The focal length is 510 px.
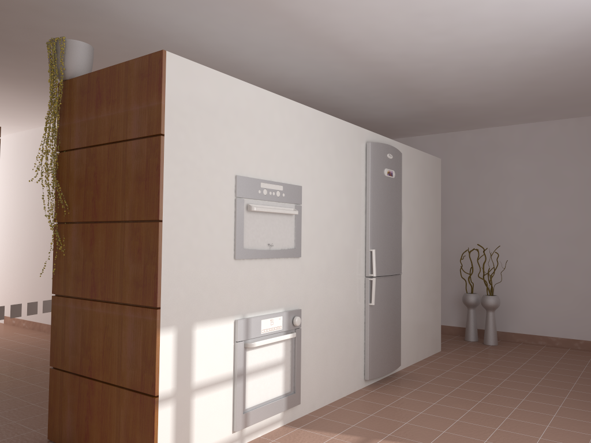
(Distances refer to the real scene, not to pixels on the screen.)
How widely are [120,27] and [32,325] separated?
14.4ft

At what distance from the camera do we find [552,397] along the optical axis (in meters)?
3.73

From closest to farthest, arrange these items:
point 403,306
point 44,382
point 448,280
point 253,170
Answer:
1. point 253,170
2. point 44,382
3. point 403,306
4. point 448,280

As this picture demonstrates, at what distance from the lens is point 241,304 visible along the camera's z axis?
9.19ft

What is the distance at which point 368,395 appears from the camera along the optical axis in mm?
3710

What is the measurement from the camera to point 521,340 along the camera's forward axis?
228 inches

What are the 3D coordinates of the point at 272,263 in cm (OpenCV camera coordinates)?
(-13, 25, 303)

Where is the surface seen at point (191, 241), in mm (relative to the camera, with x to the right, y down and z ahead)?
(-511, 100, 2509)

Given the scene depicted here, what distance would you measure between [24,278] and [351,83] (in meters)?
4.76

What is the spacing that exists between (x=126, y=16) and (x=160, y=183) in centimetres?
143

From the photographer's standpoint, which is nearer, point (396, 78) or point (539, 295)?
point (396, 78)

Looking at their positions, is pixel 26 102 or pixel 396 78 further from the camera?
pixel 26 102

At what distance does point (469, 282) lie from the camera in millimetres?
5859

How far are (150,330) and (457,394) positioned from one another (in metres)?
2.46

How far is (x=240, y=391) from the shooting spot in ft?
9.04

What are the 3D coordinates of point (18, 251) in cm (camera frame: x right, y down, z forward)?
(-355, 39, 655)

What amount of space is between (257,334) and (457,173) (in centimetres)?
427

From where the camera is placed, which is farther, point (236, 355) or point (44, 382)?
point (44, 382)

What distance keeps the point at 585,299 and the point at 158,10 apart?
5040mm

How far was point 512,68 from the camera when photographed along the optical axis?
404 cm

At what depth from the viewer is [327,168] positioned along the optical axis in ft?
11.6

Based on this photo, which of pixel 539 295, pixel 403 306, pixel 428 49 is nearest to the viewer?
pixel 428 49

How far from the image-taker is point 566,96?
4.79 meters
